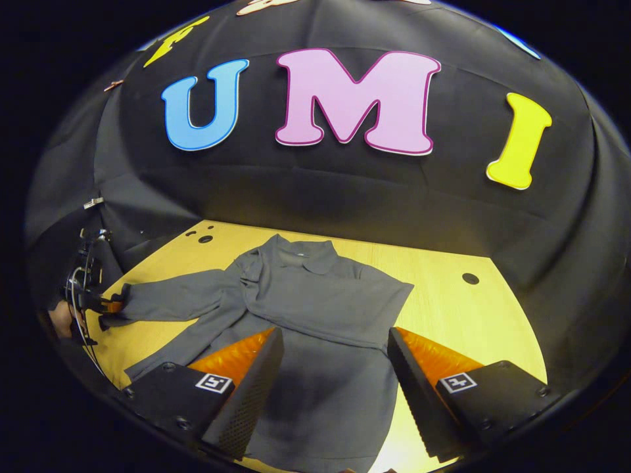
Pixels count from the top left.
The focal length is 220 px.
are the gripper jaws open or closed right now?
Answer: open
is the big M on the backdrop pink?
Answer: yes, pink with a darker edge
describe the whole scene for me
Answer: A dark grey garment is spread out on a light wooden table, with a gripper's two jaws in the foreground. Black fabric hangs behind the table with big colourful letters on it. Another device, with a hand by it, is at the left edge near a sleeve.
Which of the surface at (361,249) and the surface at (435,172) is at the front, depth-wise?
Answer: the surface at (435,172)
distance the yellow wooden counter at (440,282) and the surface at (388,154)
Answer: roughly 387 mm
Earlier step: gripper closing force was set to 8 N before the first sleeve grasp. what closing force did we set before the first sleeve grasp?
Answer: 8 N
